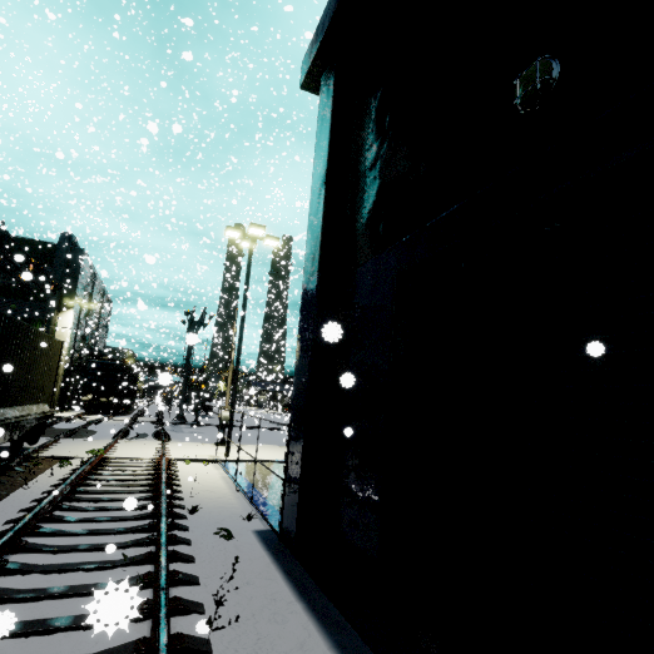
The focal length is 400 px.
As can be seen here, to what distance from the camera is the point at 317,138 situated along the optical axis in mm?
9039

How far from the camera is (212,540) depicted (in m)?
7.10

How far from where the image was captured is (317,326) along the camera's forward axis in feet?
24.6

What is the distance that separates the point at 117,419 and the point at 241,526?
29274 mm

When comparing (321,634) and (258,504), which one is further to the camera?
(258,504)

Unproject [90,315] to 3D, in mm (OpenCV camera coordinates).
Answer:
(-26820, -1364, 46180)

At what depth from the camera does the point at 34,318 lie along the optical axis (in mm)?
35536

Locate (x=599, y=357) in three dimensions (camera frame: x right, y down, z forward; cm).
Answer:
(225, 25, 326)

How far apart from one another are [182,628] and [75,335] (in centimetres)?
3782

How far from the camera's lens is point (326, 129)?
8.51 metres

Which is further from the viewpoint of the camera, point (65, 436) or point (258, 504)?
point (65, 436)

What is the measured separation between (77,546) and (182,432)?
77.0 feet

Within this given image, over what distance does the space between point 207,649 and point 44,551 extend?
3.66 m

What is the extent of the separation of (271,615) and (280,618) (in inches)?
4.7

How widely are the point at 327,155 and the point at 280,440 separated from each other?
2325cm

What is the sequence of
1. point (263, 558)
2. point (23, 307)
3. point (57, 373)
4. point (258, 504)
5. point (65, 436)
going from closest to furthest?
point (263, 558), point (258, 504), point (57, 373), point (65, 436), point (23, 307)

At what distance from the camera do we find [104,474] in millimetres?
11568

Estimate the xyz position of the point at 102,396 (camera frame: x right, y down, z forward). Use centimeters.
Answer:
(-2018, 624, 3627)

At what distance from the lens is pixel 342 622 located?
4.76m

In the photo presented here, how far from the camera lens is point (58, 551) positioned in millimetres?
5957

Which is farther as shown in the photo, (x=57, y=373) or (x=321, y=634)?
(x=57, y=373)

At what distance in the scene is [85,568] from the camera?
5433 mm

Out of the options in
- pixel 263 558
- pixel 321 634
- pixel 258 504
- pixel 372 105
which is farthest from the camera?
pixel 258 504
